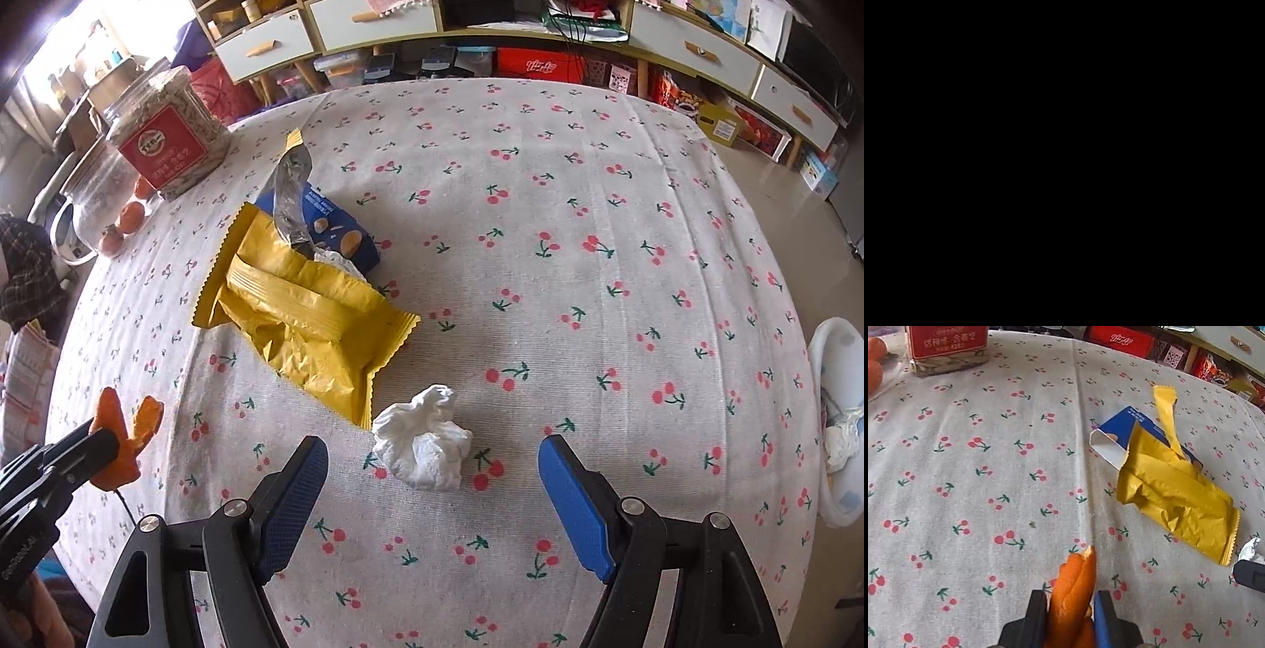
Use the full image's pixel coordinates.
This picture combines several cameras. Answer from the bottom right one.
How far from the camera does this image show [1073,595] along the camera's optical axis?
0.10 m

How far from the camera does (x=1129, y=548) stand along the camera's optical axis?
0.19 m

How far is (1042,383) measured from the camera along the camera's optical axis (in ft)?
0.91

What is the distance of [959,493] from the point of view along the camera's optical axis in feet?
0.60

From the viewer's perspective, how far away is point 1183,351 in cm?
111.6

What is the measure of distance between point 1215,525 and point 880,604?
245 mm

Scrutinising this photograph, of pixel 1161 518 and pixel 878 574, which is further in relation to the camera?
pixel 1161 518

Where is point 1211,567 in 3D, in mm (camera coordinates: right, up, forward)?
(118, -62, 198)

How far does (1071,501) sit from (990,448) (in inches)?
2.99

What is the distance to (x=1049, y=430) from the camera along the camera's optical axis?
237mm

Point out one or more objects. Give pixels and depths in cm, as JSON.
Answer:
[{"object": "tissue", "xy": [1248, 550], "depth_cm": 19.2}, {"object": "box", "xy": [1117, 435], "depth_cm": 22.3}, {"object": "wrapper", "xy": [1176, 498], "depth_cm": 19.9}, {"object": "cherry-print tablecloth", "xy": [921, 515], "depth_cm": 16.7}, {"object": "orange peel", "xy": [1074, 607], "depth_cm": 10.0}]

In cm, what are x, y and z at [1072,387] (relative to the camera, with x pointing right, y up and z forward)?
(0.6, 10.6, 28.3)

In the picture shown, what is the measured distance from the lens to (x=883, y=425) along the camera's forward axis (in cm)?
20.6

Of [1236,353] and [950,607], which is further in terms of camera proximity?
[1236,353]

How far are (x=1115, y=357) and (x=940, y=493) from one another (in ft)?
0.99

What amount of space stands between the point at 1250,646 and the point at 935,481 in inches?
10.90

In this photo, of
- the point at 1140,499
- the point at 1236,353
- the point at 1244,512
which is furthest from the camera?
the point at 1236,353

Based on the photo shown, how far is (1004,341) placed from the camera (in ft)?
1.06
